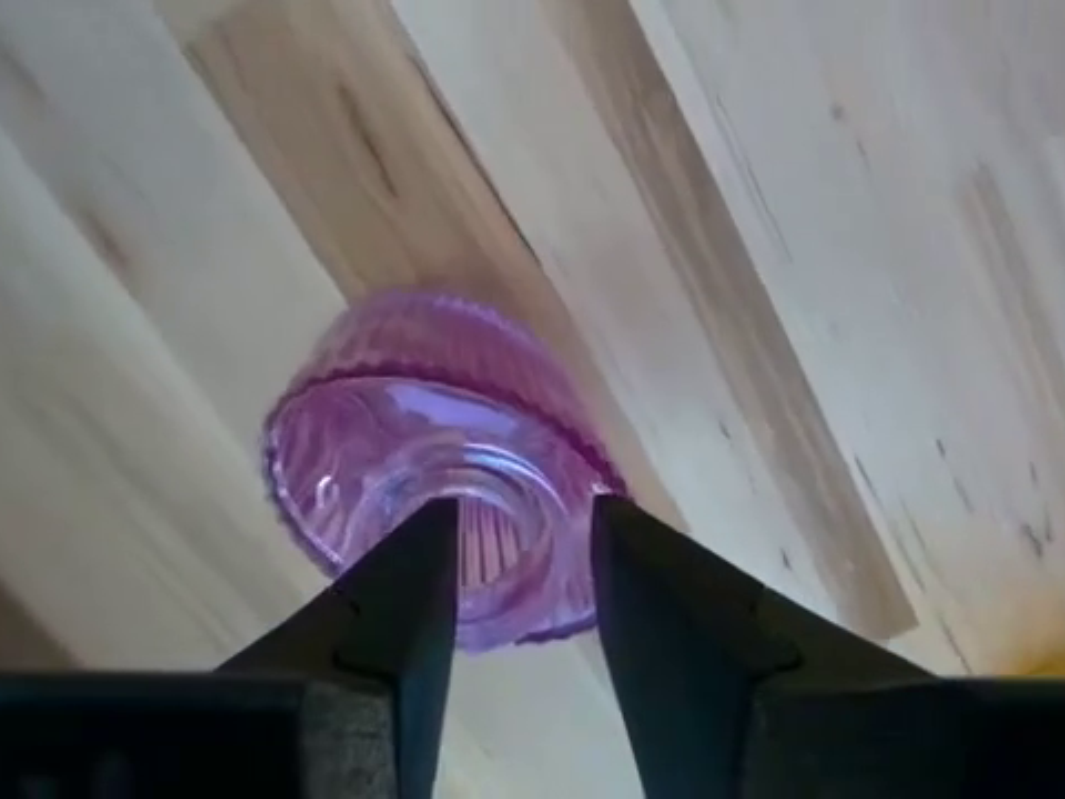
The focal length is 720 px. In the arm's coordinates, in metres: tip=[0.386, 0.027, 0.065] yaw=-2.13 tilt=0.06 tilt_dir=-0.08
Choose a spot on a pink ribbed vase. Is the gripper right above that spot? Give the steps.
Pink ribbed vase: pixel (418, 444)
Spot straight below the gripper: (530, 496)
Offset right in the image ≈ -0.019 m
Offset up in the image ≈ 0.008 m
Image right, in the arm's axes = (cos(yaw), sin(yaw)) = (cos(-2.13), sin(-2.13)) = (-0.531, -0.848)
Image up, in the arm's axes = (-sin(yaw), cos(yaw)) = (0.848, -0.531)
Move = offset right × image right + offset up × image up = -0.019 × (-0.531, -0.848) + 0.008 × (0.848, -0.531) = (0.017, 0.012) m
Goal = tip + move = (0.386, 0.027) + (0.017, 0.012) = (0.403, 0.039) m
Length of the move = √(0.017² + 0.012²) = 0.021 m
Lined up (within 0.02 m)? 0.021 ≥ 0.02, so no
